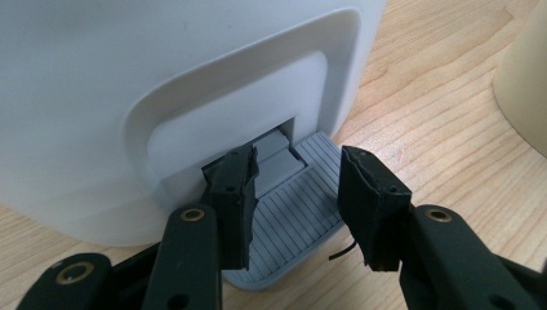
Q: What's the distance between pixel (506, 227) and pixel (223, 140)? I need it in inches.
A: It comes to 4.7 in.
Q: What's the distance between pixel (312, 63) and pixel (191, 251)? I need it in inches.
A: It comes to 2.7 in.
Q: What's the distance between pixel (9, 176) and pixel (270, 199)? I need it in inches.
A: It comes to 2.7 in.
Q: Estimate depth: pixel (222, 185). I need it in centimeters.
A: Maybe 7.2 cm.
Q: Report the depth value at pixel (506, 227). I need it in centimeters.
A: It's 11.5 cm away.
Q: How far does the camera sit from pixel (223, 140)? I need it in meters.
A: It's 0.088 m away.
